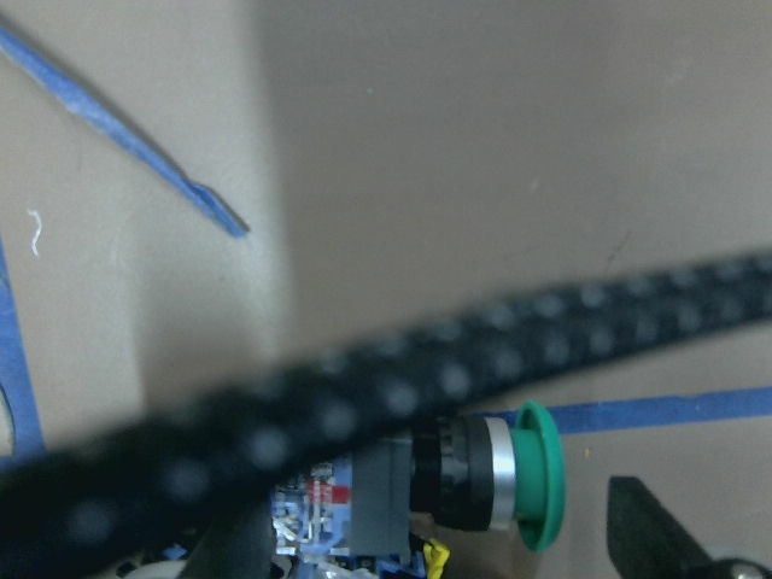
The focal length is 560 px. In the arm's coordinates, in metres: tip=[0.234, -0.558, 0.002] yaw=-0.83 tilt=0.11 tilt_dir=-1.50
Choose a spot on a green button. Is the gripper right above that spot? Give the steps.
Green button: at (531, 477)
Spot straight below the gripper: (432, 492)
Offset right in the image ≈ 0.022 m
Offset up in the image ≈ 0.014 m
Image right, in the arm's axes = (cos(yaw), sin(yaw)) = (cos(-0.83), sin(-0.83)) = (0.675, -0.738)
Image up, in the arm's axes = (-sin(yaw), cos(yaw)) = (0.738, 0.675)
Move = offset right × image right + offset up × image up = 0.022 × (0.675, -0.738) + 0.014 × (0.738, 0.675) = (0.025, -0.007) m
Target = tip + move = (0.234, -0.558) + (0.025, -0.007) = (0.259, -0.565) m
Distance to move = √(0.025² + (-0.007)²) = 0.026 m
Lined up (within 0.02 m)? 0.026 ≥ 0.02, so no
